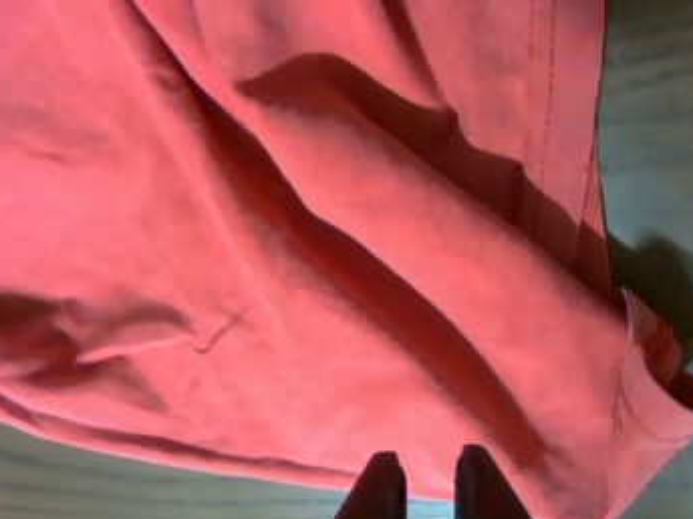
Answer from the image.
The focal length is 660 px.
Question: Depth check: which is nearer the camera, the spot at (188,139) or the spot at (37,180)?
Answer: spot at (188,139)

Question: Which is farther out, the spot at (645,93) or the spot at (17,266)?
Answer: spot at (17,266)

Question: Give me the range from the camera to the spot at (107,55). Report lengths in inches. A rough figure will do.
Answer: 8

Question: Along the viewing direction, how far away is the spot at (125,383) in inches? A rough figure will do.
Answer: 10

Question: Is the spot at (581,497) out past 5in from the camera? (Y/N)
Answer: Y

